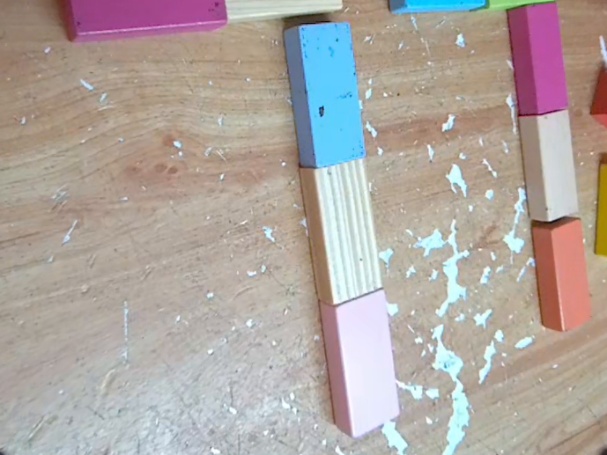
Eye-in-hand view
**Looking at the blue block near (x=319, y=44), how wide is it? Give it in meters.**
0.031 meters

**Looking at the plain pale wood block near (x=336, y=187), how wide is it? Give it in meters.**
0.032 meters

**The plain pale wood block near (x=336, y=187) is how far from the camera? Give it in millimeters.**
I'd estimate 272 millimeters.

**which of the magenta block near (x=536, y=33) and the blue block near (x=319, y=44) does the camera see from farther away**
It would be the magenta block.

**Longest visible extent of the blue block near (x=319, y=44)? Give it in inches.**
I make the blue block near (x=319, y=44) about 2.4 inches.

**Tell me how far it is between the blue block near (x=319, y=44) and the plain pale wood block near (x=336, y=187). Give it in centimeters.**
The distance is about 6.2 centimeters.

